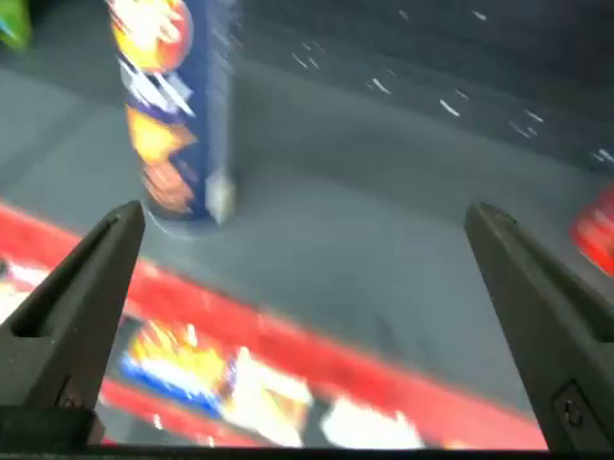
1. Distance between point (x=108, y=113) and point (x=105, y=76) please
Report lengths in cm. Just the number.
6.4
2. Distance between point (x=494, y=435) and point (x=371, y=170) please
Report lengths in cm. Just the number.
22.9
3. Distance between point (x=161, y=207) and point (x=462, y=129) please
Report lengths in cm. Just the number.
34.0
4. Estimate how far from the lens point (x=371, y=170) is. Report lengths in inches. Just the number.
15.7
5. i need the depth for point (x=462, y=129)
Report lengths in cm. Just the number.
47.1
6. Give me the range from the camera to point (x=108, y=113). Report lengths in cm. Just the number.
37.4
